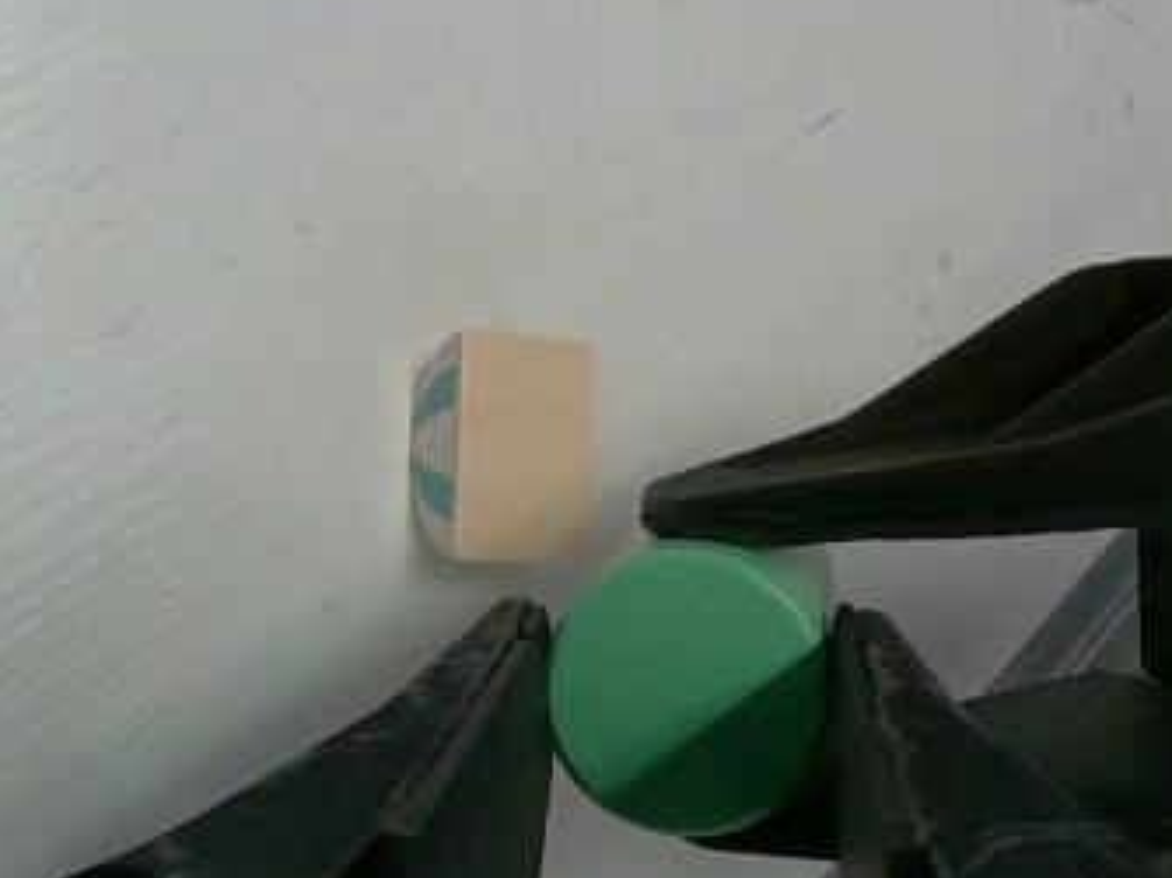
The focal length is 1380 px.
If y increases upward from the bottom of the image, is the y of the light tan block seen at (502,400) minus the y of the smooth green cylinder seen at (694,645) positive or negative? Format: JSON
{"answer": "positive"}
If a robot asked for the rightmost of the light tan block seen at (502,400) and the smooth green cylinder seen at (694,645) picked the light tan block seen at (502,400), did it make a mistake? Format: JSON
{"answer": "yes"}
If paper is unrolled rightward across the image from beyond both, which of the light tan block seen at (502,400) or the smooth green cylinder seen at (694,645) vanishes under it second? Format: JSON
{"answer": "the smooth green cylinder"}
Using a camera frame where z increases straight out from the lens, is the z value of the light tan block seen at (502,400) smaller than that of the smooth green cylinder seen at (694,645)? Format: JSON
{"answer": "no"}
